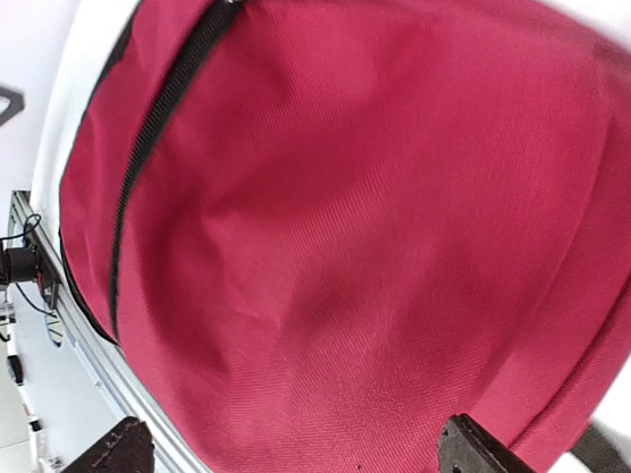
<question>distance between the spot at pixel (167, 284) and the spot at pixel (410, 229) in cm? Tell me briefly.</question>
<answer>Just about 9.5 centimeters.</answer>
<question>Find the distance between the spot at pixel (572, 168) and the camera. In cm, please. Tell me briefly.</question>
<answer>Close to 10.1 centimeters.</answer>
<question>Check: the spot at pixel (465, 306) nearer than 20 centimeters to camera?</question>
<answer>Yes.</answer>
